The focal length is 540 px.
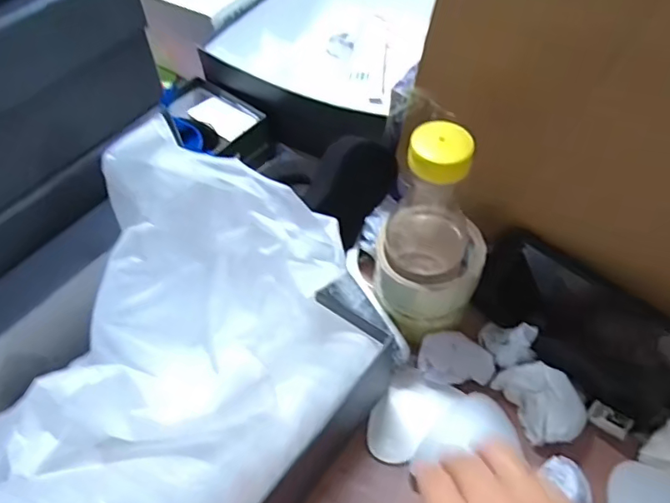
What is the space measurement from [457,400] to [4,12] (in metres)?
0.390

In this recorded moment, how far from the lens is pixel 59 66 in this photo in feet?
1.005

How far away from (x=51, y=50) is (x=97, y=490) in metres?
0.233

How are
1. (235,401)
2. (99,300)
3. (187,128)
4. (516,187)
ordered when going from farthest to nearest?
1. (187,128)
2. (516,187)
3. (99,300)
4. (235,401)

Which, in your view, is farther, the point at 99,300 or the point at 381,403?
the point at 381,403

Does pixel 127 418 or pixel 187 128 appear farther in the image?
pixel 187 128

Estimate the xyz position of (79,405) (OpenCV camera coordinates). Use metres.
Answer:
(-0.125, 0.075, 0.262)

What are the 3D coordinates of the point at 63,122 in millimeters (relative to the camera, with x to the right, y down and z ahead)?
(-164, -78, 325)

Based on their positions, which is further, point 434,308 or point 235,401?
point 434,308

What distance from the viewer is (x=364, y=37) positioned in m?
0.715

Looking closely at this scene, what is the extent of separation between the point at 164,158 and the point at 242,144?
28.1cm

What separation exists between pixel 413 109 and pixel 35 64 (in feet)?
0.848

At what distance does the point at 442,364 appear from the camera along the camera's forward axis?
43.4 cm

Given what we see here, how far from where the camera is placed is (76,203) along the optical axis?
0.356 m

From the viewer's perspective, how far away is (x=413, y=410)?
16.83 inches

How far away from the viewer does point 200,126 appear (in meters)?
0.576

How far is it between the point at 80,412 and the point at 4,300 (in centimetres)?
10.2

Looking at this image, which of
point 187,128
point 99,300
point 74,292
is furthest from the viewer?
point 187,128

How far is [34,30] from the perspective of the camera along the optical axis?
28.6 centimetres

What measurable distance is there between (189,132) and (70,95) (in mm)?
243

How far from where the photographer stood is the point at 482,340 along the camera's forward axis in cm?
45.7

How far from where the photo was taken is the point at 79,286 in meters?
0.334

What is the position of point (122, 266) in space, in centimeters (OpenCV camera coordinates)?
(-12.0, 0.8, 30.4)
